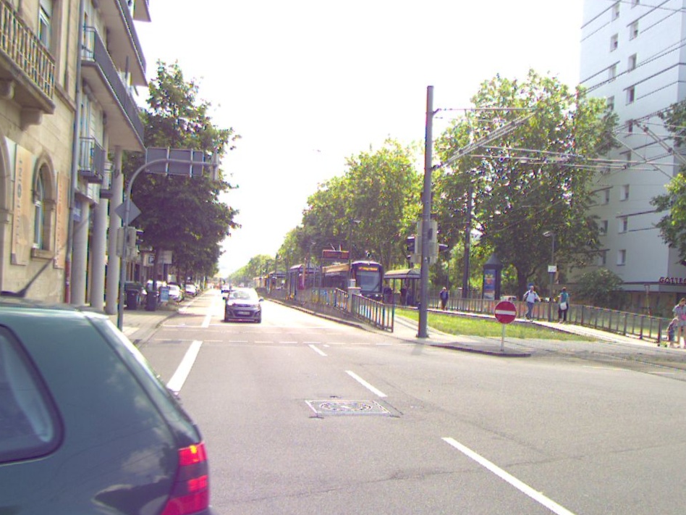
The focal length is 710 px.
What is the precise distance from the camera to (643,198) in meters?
62.0

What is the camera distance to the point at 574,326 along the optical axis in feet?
99.8

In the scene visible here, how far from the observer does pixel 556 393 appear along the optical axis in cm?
1103

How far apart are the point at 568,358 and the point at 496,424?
862 centimetres

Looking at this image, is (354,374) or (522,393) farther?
(354,374)

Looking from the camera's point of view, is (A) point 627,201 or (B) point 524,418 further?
(A) point 627,201

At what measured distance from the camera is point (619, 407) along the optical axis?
9949 millimetres

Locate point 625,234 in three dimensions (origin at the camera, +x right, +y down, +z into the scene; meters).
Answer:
(24.46, -1.85, 64.17)

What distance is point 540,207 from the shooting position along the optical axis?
6398cm

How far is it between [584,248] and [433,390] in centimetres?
5769

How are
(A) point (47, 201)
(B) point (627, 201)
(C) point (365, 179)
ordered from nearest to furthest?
(A) point (47, 201), (B) point (627, 201), (C) point (365, 179)

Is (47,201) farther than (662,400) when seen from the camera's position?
Yes

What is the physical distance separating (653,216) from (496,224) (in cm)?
1262

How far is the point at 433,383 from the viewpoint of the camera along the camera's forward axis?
11.6 m

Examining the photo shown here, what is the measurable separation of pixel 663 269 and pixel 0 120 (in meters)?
56.1

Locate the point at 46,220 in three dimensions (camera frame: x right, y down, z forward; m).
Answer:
(-6.92, -0.83, 16.23)

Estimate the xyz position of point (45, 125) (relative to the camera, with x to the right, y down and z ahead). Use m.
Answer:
(-6.73, -2.85, 15.78)

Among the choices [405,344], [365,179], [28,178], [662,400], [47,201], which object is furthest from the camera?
[365,179]

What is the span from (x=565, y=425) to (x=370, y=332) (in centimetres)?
1389

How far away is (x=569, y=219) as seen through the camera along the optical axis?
65.1 meters

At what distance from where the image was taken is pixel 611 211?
66710 mm

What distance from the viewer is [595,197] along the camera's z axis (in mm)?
69556

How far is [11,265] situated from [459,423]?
9.63 meters
